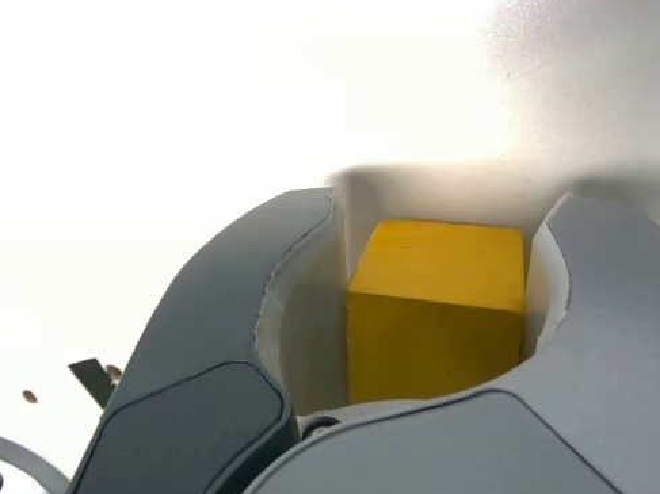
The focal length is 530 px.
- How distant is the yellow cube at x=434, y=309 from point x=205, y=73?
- Best guess: 0.094 m.
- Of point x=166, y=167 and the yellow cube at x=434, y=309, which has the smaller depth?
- The yellow cube at x=434, y=309, I think.
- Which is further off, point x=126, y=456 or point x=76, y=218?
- That would be point x=76, y=218.
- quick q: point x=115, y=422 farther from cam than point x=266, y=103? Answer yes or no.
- No.
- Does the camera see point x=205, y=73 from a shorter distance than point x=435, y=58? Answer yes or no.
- No.
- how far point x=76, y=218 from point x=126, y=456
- I get 0.151 m.
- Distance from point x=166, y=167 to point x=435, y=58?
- My estimate is 0.092 m.
